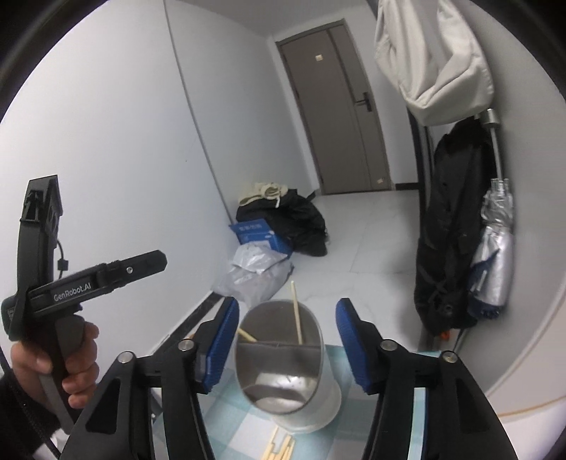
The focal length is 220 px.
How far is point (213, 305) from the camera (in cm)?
123.7
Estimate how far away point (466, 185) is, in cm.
24.4
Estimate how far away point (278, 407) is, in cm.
19.2
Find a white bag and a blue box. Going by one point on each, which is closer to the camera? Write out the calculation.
White bag: at (441, 93), depth ~ 18.4 cm
Blue box: at (252, 230), depth ~ 135.8 cm
Compare the depths: 18.4 < 135.8
Answer: white bag
